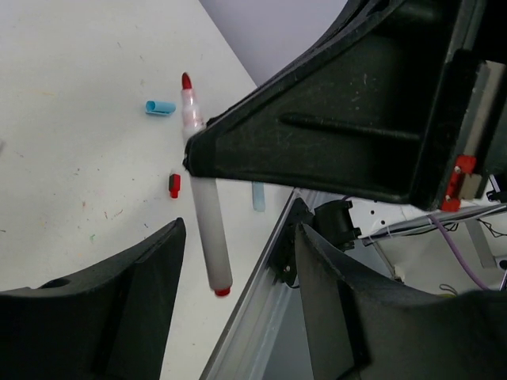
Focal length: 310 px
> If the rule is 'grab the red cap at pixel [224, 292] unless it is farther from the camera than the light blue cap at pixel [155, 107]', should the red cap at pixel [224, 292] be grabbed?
yes
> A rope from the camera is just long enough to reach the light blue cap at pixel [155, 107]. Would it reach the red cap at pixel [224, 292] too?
yes
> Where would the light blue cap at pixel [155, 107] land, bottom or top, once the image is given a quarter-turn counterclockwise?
bottom
